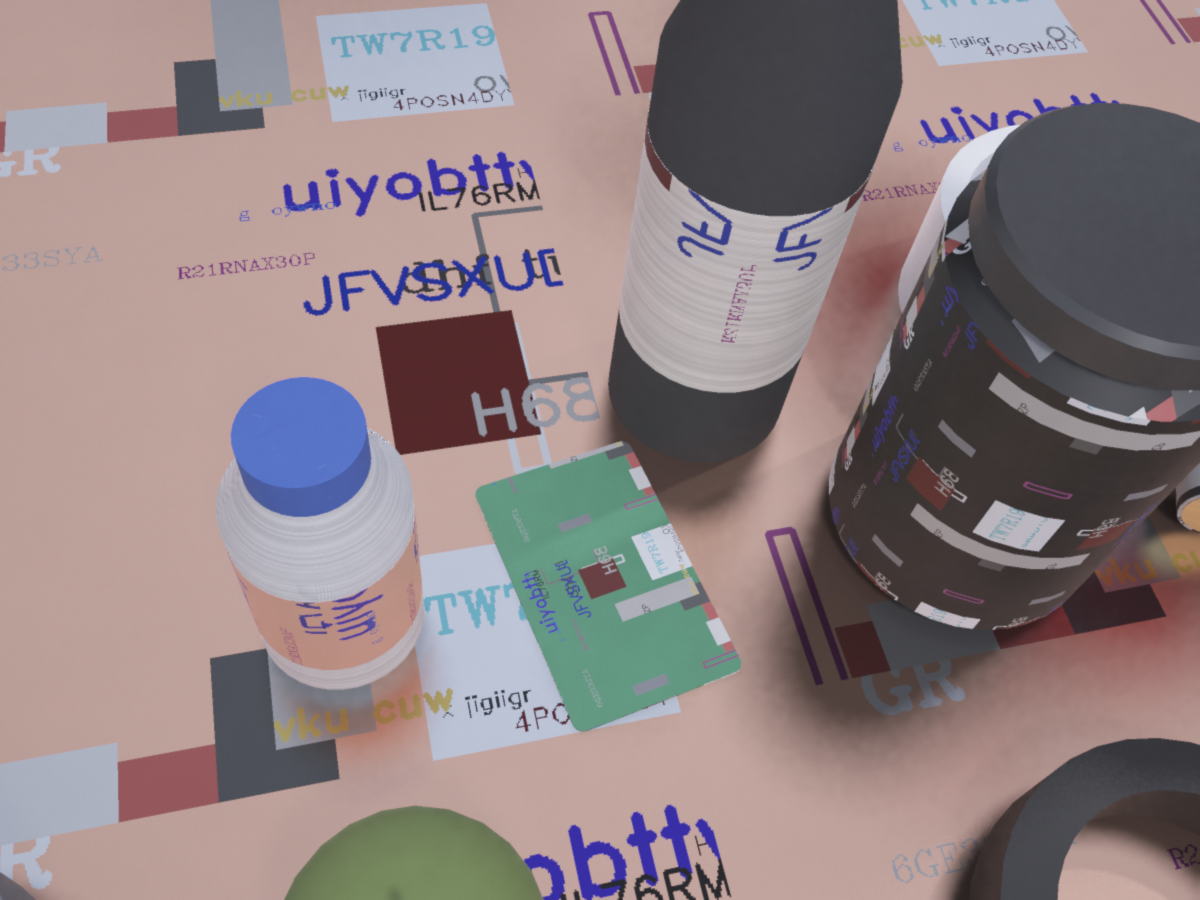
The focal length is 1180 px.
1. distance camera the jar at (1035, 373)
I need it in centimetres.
26.4
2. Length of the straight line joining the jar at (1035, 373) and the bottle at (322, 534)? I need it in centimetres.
16.6
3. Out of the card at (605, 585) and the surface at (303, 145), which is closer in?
card at (605, 585)
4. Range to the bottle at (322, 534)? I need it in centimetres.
27.3
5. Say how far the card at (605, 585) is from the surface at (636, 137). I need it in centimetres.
19.7
